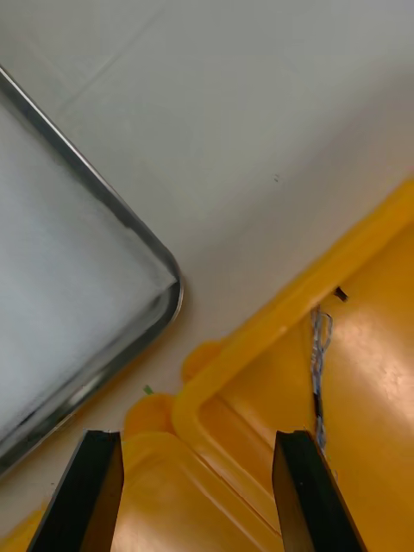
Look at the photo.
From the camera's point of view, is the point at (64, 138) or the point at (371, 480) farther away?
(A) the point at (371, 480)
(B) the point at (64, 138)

(A)

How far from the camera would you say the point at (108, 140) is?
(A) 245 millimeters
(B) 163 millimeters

(A)

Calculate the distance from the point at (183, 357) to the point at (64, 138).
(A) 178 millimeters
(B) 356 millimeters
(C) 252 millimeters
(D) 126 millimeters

(A)

